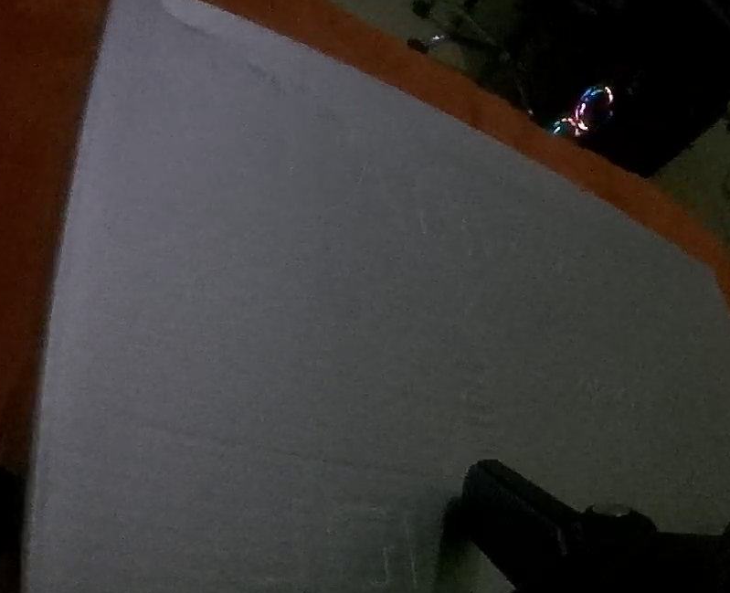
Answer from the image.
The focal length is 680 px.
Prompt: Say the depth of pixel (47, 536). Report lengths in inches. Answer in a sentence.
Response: Looking through the camera, pixel (47, 536) is about 3.4 in away.

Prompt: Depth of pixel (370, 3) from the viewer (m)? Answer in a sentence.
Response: The distance between the lens and pixel (370, 3) is 2.054 m.

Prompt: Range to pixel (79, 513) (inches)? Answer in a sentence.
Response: The distance from the camera to pixel (79, 513) is 3.6 in.

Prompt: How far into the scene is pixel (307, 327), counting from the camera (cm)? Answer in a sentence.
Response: The depth of pixel (307, 327) is 13.5 cm.

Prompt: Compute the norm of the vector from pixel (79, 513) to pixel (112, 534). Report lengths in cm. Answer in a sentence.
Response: A straight line from pixel (79, 513) to pixel (112, 534) would be 0.6 cm long.

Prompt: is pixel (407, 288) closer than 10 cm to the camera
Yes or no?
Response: no

